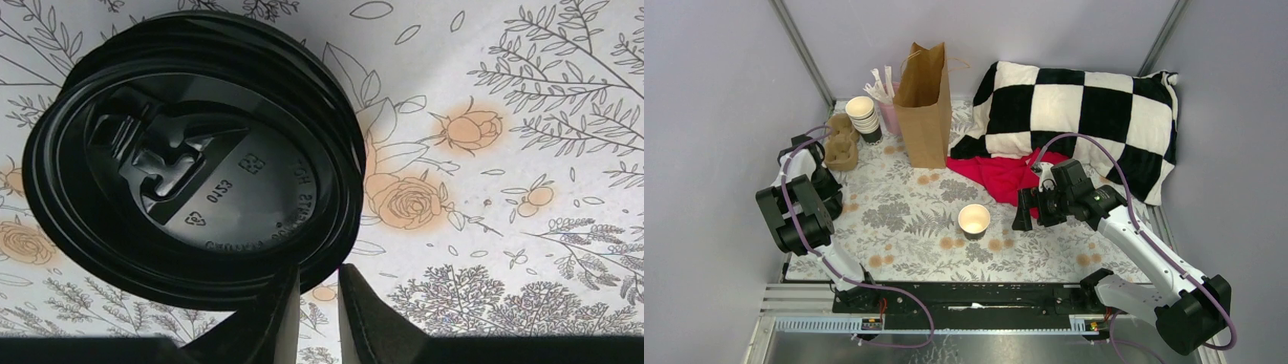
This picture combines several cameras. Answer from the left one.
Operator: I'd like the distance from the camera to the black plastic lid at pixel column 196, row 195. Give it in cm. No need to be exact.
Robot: About 14 cm.
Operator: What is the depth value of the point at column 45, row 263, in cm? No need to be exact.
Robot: About 21 cm.
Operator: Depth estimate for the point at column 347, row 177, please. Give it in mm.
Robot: About 131 mm.
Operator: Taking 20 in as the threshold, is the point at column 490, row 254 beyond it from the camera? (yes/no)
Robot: No.
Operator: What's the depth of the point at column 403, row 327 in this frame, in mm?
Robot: About 88 mm.
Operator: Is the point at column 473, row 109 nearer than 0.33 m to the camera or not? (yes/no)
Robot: Yes.
